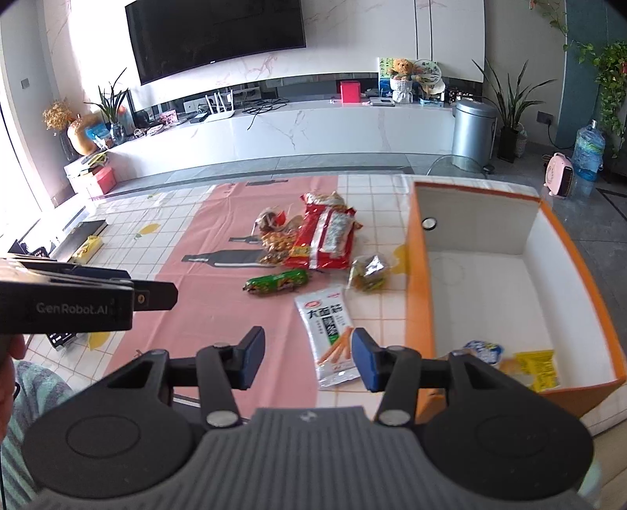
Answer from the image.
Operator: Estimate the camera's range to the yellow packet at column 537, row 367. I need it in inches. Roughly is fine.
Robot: 10in
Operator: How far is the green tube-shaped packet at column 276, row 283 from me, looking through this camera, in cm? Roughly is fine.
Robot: 40cm
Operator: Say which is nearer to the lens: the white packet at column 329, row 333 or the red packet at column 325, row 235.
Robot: the white packet
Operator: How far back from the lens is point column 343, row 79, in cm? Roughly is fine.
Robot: 167cm
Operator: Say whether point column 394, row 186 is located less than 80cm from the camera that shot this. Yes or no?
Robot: yes
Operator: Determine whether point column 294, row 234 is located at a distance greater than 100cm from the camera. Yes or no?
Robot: no
